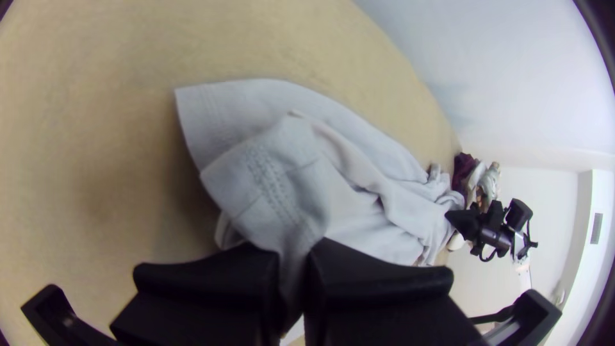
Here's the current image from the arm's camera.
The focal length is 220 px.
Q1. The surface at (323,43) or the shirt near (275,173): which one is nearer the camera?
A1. The shirt near (275,173)

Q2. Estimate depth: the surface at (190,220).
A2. About 11.9 cm

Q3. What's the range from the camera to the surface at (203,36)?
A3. About 11.2 cm

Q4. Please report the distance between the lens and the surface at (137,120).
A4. About 9.6 cm

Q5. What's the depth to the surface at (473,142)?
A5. About 87.2 cm

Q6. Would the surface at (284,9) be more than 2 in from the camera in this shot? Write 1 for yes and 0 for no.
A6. 1

